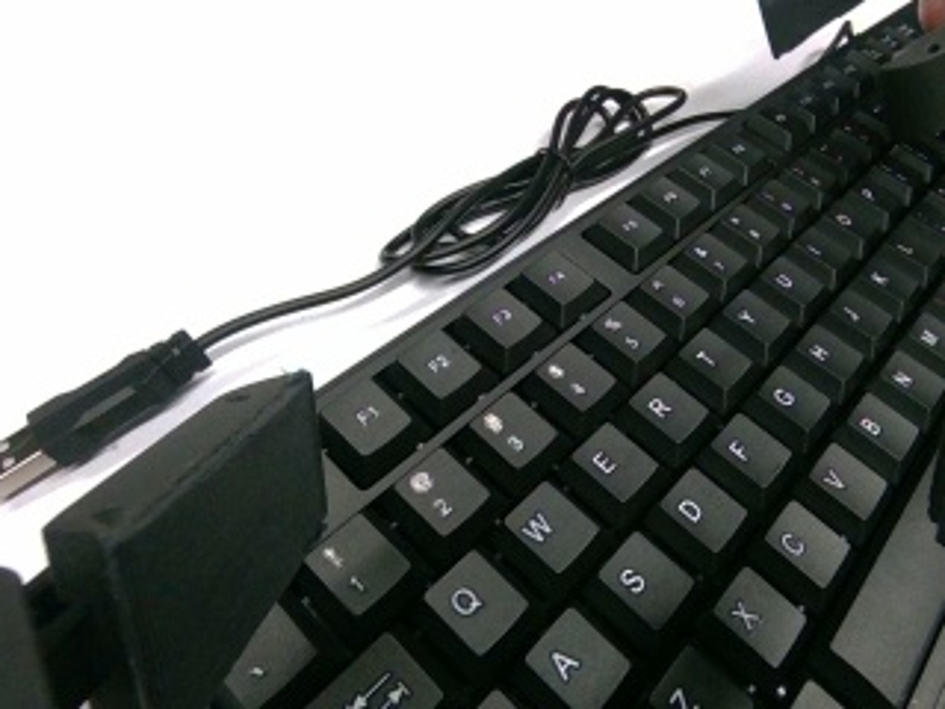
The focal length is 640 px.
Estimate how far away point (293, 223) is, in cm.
18.6
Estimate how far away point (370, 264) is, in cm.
18.1
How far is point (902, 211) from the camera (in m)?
0.202
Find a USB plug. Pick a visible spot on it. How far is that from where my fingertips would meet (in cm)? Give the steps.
Where the fingertips would meet: pixel (624, 397), depth ~ 11.4 cm
USB plug: pixel (90, 415), depth ~ 13.1 cm
Forward = object depth - fingertip depth = 13.1 - 11.4 = 1.7 cm
Right of the fingertips ~ -10.8 cm
Down from the fingertips ~ 0.5 cm
Distance = sqrt(forward**2 + right**2 + down**2) = sqrt(1.7**2 + (-10.8)**2 + 0.5**2) = 10.9 cm
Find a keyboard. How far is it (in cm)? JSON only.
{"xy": [633, 444], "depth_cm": 13.8}
